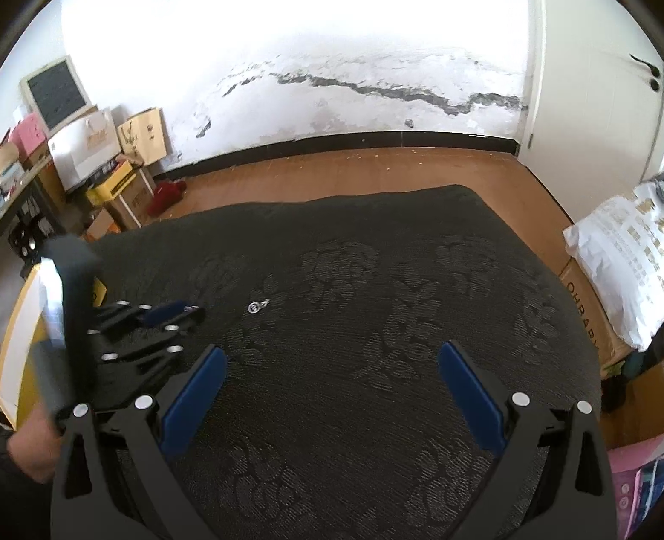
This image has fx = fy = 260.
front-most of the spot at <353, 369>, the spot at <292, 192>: spot at <353, 369>
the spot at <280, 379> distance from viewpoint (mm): 230
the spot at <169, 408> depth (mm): 63
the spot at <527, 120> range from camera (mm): 1036
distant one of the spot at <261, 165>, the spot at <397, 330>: spot at <261, 165>
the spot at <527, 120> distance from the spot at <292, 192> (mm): 1456
